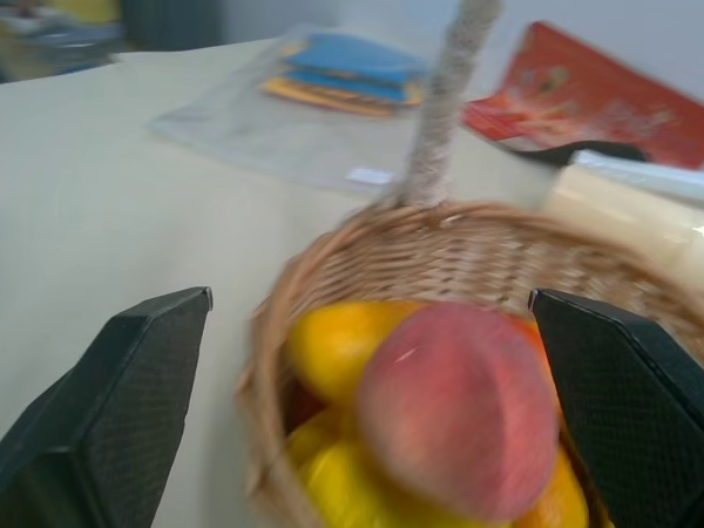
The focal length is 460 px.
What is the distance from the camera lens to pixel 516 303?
0.925 feet

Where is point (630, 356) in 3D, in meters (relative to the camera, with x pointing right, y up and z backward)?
(0.042, -0.014, -0.070)

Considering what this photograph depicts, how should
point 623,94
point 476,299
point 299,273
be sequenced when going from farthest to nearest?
point 623,94 > point 476,299 > point 299,273

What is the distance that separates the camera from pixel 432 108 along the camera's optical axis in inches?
7.62

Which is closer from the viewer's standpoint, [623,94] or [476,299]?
[476,299]

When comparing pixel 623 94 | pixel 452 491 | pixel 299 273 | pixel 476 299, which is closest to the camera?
pixel 452 491

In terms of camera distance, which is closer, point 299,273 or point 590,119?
point 299,273

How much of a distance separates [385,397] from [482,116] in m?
0.548

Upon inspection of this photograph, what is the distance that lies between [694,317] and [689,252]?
18.7 cm

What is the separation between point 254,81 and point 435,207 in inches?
16.39

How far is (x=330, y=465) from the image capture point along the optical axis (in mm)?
141

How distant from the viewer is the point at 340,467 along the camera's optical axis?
0.460ft

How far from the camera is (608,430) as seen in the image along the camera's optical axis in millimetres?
76

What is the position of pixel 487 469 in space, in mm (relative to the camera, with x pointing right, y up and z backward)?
(35, -54, -122)

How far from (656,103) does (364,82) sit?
0.344 metres

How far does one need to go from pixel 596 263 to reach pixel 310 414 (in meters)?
0.179

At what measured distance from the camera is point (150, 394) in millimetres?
70

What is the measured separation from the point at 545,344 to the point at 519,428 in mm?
40

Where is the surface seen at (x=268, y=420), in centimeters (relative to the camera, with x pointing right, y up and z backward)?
(-2.6, -4.9, -14.4)

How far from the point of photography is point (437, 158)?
0.719 ft

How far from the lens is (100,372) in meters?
0.061

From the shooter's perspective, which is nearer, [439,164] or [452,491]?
[452,491]

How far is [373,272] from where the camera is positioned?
0.794 ft
